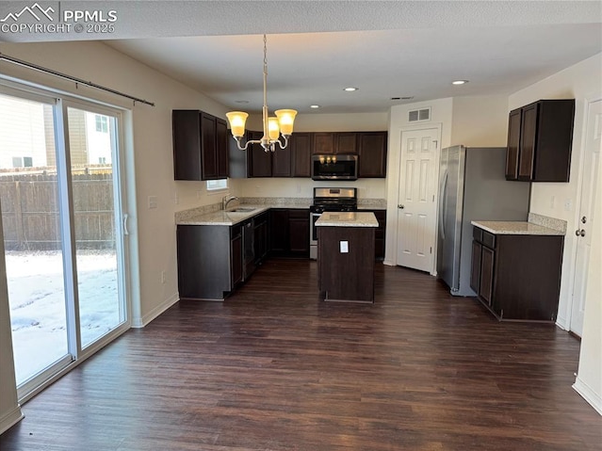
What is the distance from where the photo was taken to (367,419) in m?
2.32

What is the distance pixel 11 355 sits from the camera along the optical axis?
2.26 meters

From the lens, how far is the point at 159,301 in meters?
4.15

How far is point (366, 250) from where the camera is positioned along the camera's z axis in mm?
4384

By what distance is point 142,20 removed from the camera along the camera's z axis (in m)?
1.80

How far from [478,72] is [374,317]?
2721 millimetres

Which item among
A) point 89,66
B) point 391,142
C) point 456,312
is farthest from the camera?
point 391,142

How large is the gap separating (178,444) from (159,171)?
9.02 feet

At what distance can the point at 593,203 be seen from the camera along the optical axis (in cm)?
336

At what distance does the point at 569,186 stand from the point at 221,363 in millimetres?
3520

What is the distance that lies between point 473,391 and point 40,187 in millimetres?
3244

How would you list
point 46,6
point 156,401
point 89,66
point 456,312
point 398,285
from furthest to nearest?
point 398,285 > point 456,312 > point 89,66 > point 156,401 > point 46,6

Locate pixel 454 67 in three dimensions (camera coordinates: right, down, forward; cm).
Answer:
(149, -153, 377)

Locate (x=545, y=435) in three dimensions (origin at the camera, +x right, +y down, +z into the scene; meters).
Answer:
(1.37, 1.18, 2.18)

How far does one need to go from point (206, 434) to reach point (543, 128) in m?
3.82

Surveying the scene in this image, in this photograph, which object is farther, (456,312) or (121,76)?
(456,312)

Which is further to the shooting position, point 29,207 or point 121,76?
point 121,76

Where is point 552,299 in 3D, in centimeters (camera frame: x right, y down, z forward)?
(248, 73, 383)

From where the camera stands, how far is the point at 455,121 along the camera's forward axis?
5304 mm

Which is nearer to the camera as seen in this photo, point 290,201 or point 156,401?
point 156,401

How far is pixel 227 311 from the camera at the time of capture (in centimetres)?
419

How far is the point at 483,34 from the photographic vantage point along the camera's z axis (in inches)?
112

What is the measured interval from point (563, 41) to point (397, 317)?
2.76m
